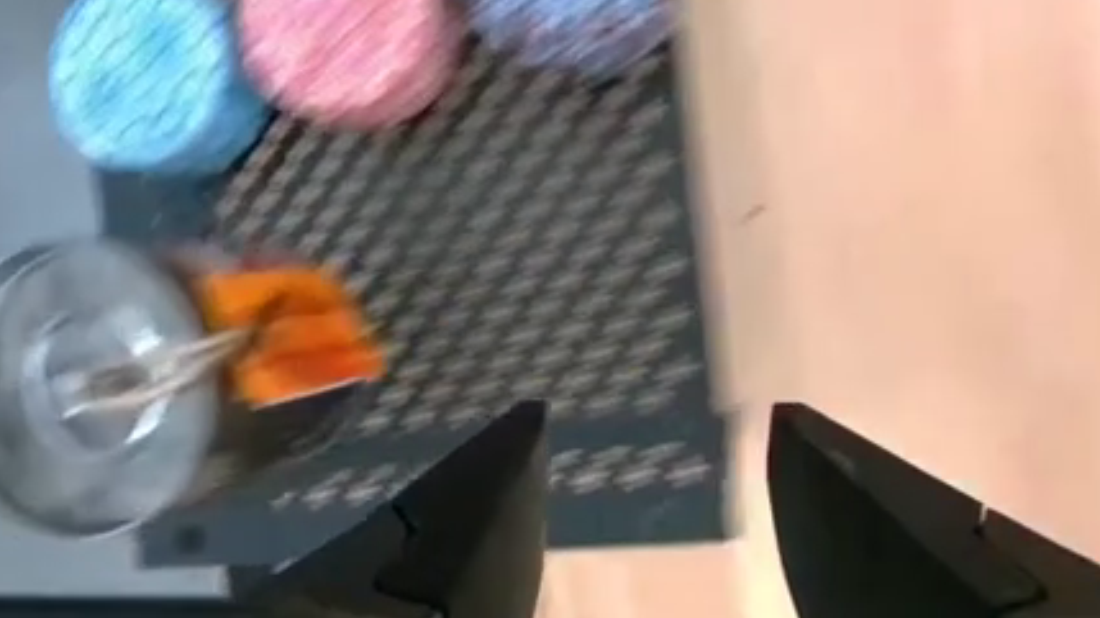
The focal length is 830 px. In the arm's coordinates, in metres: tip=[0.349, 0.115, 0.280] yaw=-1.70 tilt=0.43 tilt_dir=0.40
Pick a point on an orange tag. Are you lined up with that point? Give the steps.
Orange tag: at (311, 352)
Where the gripper would land: (724, 365)
Offset right in the picture ≈ -0.114 m
Offset up in the picture ≈ 0.005 m
Picture right, in the arm's axes = (cos(yaw), sin(yaw)) = (cos(-1.70), sin(-1.70)) = (-0.129, -0.992)
Picture up, in the arm's axes = (-sin(yaw), cos(yaw)) = (0.992, -0.129)
Move = offset right * picture right + offset up * picture up = -0.114 * (-0.129, -0.992) + 0.005 * (0.992, -0.129) = (0.020, 0.112) m
Goal = tip + move = (0.349, 0.115) + (0.020, 0.112) = (0.369, 0.227) m
Length of the move = sqrt(0.020^2 + 0.112^2) = 0.114 m
Lined up (within 0.02 m)? 0.114 >= 0.02, so no
